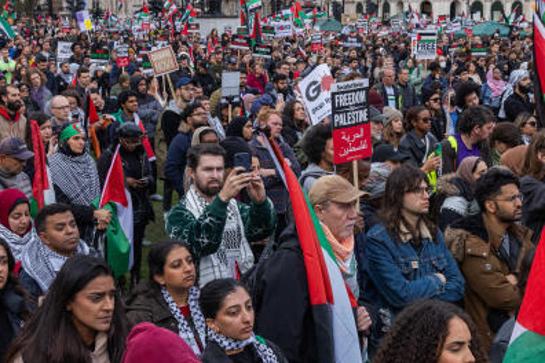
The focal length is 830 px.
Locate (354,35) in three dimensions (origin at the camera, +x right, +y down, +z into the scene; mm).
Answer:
(3059, -5487, 30949)

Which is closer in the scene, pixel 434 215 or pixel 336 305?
pixel 336 305

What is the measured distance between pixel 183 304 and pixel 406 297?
125 cm

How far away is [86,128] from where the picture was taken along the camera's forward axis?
11365 millimetres

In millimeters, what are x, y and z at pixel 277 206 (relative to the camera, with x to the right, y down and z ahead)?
(39, 215, 7057)

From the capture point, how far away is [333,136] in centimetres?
576

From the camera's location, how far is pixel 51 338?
11.7ft

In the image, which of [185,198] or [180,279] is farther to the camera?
[185,198]

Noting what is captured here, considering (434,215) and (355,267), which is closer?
(355,267)

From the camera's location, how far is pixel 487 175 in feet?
16.8

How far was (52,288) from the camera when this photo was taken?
3.70 metres

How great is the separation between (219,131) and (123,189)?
113 inches

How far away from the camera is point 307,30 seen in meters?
30.6

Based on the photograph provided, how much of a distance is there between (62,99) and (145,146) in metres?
1.05

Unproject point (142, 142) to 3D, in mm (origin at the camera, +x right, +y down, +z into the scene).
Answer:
(-1301, -392, 8204)

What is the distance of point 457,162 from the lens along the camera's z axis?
7.75 metres

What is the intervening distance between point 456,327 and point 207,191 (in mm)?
2165

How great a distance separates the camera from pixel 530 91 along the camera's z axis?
1208 centimetres

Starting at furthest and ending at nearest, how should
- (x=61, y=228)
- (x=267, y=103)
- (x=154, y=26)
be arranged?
1. (x=154, y=26)
2. (x=267, y=103)
3. (x=61, y=228)

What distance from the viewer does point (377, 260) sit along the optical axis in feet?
15.5

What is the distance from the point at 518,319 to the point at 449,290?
114 cm

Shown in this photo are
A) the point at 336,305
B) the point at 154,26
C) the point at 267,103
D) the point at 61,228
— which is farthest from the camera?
the point at 154,26

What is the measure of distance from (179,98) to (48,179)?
3.60 metres
